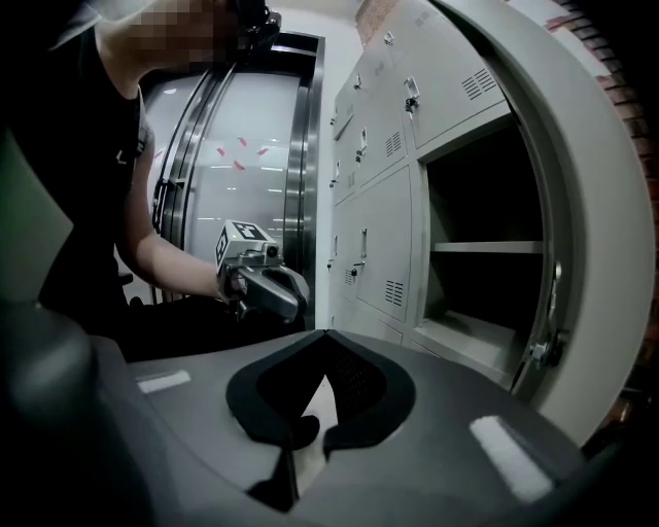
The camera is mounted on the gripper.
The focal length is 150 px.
Question: Which is further into the scene, the spot at pixel (394, 280) or the spot at pixel (217, 190)?
Answer: spot at pixel (217, 190)

Question: How far would I have to move to get from the spot at pixel (399, 256) to the spot at pixel (394, 280) in a straight line in meters?
Answer: 0.066

Question: From this vantage point, how far off is the spot at pixel (203, 196) in meters?
Answer: 0.818

Question: How far is the spot at pixel (220, 271) to the spot at pixel (292, 144) in meters?
Answer: 1.150

Question: What's the depth to the spot at pixel (217, 386) in meters?
Answer: 0.037

Question: Report the depth difference of the spot at pixel (292, 144) with respect to the spot at pixel (399, 256). [meters]
Answer: 0.557

Question: Can you tell how far the spot at pixel (220, 271) is from the camera in meters?
Answer: 0.202

